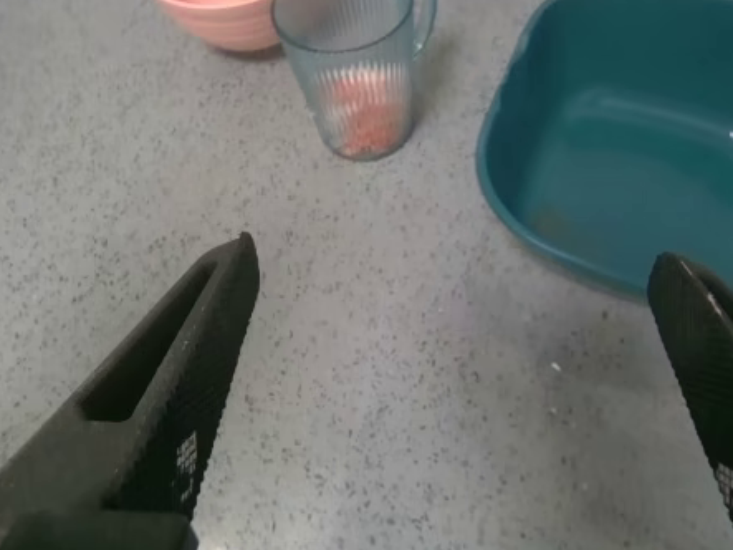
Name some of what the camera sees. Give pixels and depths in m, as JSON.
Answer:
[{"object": "cup", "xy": [351, 67], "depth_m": 0.308}, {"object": "solid", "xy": [363, 125], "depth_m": 0.355}, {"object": "empty basin", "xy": [661, 149], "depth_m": 0.363}]

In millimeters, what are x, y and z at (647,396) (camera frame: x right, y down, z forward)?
(162, 70, 294)

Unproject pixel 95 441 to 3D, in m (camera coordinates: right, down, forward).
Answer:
(-0.037, 0.023, 0.076)

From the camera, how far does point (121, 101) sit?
0.456m

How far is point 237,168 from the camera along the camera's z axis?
410mm

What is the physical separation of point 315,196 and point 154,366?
12.01 inches

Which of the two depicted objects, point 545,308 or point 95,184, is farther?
point 95,184

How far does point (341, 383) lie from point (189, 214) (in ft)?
0.563

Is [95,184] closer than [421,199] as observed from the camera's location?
No

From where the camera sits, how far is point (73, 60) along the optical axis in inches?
19.09

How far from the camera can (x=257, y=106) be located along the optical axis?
433mm

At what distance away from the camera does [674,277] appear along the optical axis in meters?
0.109

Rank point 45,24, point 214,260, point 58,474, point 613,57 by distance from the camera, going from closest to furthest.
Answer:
1. point 58,474
2. point 214,260
3. point 613,57
4. point 45,24

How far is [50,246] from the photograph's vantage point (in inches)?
15.84

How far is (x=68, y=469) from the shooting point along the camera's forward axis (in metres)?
0.072

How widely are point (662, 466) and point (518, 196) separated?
183 mm

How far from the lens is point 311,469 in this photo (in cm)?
30.6

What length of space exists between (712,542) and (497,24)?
394mm
